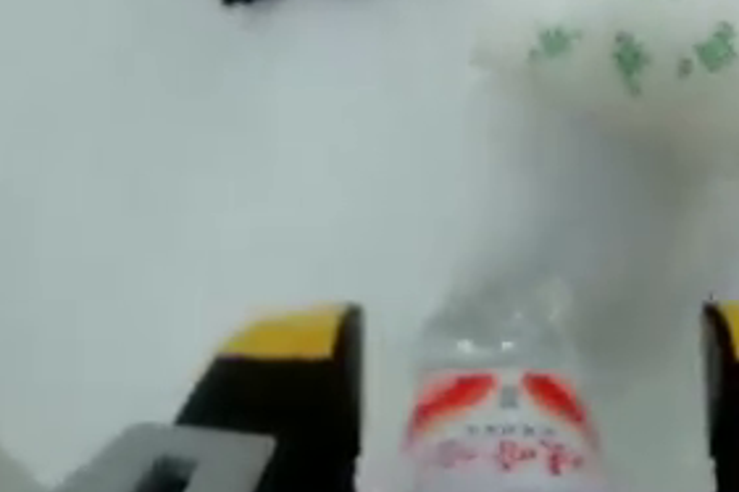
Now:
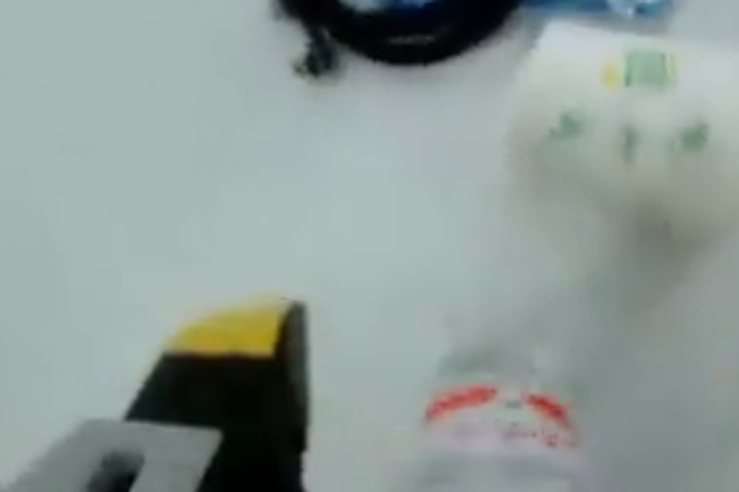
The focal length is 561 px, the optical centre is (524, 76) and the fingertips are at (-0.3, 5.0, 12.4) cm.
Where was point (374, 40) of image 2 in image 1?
out of view
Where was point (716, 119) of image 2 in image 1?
out of view
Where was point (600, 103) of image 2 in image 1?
[595, 10]
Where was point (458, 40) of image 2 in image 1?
out of view
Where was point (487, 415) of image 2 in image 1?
[481, 421]
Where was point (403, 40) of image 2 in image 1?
out of view
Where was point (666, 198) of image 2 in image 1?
[685, 124]
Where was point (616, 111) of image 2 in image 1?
[615, 19]
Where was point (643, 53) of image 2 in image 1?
out of view
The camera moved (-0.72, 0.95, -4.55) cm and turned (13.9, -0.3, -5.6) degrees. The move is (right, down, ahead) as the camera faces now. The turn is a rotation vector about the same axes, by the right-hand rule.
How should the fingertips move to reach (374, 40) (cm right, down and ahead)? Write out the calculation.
Same point in image 1: out of view, so can't triangulate
Depth by eye ≈ 21.9 cm
Right of the camera = (x - centre x) · depth / focal length = (374 - 524) · 21.9 / 561 = -5.9 cm
Down from the camera = (y - centre y) · depth / focal length = (40 - 76) · 21.9 / 561 = -1.4 cm
Offset = (right, down, depth) - fingertips = (-5.9, -1.4, 21.9) - (-0.3, 5.0, 12.4) = (-5.6, -6.4, 9.5) cm
Would the fingertips close on that exact spot? no
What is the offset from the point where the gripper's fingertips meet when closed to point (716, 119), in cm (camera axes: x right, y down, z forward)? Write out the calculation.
Same point in image 1: out of view, so can't triangulate
Depth by eye ≈ 17.7 cm
Right of the camera ≈ 6.3 cm
Down from the camera ≈ 1.4 cm
Offset = (right, down, depth) - fingertips = (6.3, 1.4, 17.7) - (-0.3, 5.0, 12.4) = (6.6, -3.6, 5.3) cm
Would the fingertips close on that exact spot? no
